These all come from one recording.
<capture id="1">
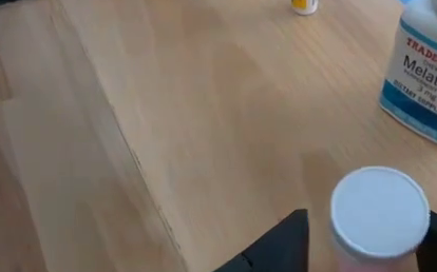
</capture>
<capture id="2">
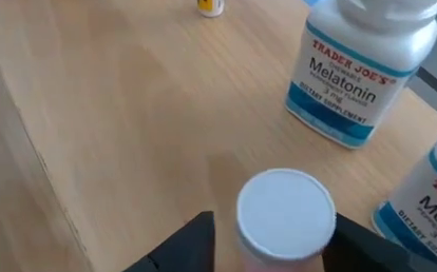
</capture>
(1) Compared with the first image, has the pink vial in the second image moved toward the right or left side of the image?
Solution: left
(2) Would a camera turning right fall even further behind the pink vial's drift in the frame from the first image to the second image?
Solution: yes
